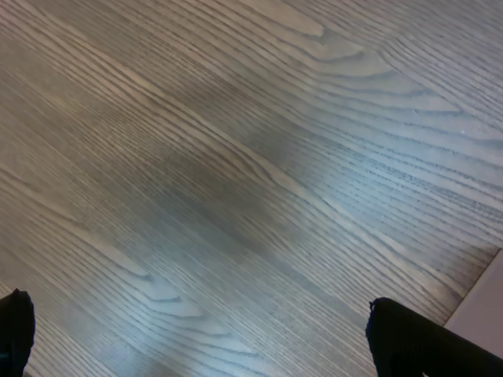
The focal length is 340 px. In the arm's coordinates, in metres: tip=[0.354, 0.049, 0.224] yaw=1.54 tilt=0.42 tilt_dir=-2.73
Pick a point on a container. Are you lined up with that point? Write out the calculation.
Container: pixel (502, 308)
Going straight down, the gripper lands at: (249, 206)
Gap right in the image ~ 0.216 m
Gap up in the image ~ -0.079 m
Image right, in the arm's axes = (cos(yaw), sin(yaw)) = (cos(1.54), sin(1.54)) = (0.031, 1.000)
Image up, in the arm's axes = (-sin(yaw), cos(yaw)) = (-1.000, 0.031)
Move = gap right * image right + gap up * image up = 0.216 * (0.031, 1.000) + (-0.079) * (-1.000, 0.031) = (0.086, 0.214) m
Goal = tip + move = (0.354, 0.049) + (0.086, 0.214) = (0.440, 0.263) m
Length of the move = sqrt(0.086**2 + 0.214**2) = 0.231 m
Lined up (within 0.02 m)? 0.231 >= 0.02, so no
